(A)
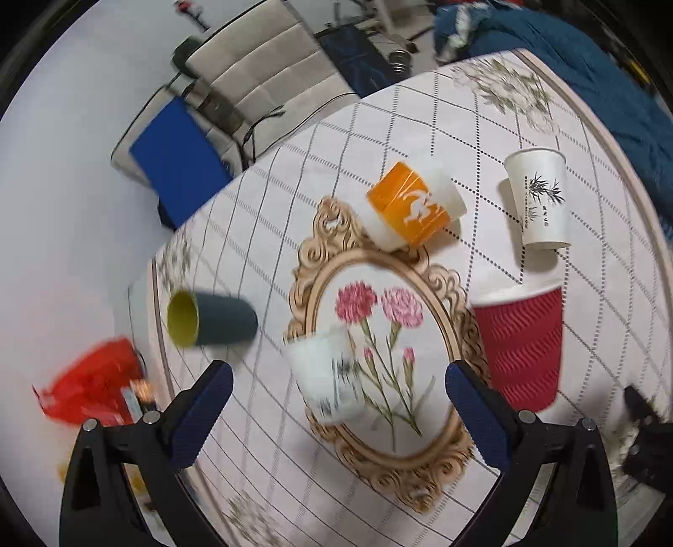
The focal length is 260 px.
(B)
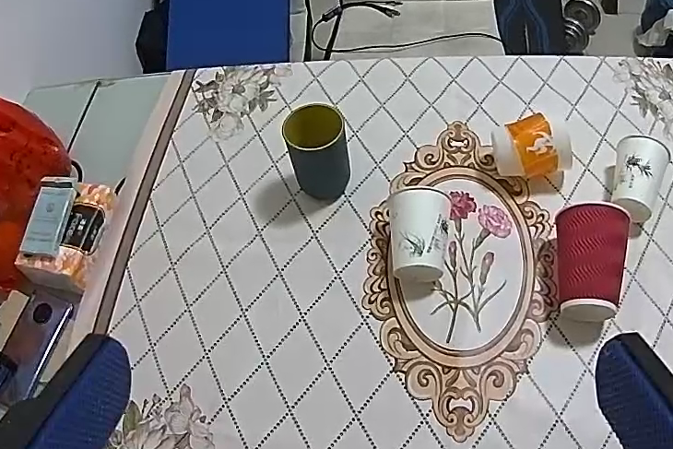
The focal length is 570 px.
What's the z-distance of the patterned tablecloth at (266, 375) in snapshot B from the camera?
57.0 cm

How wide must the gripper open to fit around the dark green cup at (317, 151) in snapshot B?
6.9 cm

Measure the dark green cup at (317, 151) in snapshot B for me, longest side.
12.3 cm

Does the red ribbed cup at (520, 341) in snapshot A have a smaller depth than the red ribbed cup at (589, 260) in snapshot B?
yes

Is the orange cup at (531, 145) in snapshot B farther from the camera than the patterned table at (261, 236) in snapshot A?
yes

